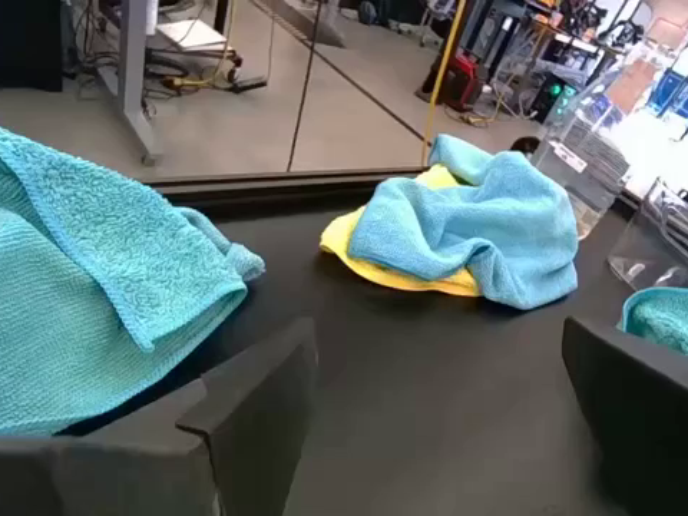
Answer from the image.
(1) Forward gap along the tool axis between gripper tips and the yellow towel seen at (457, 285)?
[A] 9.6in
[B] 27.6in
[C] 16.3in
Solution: A
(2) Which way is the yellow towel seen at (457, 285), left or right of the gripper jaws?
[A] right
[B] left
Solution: A
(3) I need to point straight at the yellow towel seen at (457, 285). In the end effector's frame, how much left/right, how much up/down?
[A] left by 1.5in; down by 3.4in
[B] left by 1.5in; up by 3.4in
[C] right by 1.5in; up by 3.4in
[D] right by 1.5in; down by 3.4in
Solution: D
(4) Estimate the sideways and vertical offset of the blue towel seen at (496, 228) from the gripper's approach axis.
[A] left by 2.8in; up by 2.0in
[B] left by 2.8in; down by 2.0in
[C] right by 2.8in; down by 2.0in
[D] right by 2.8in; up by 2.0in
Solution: C
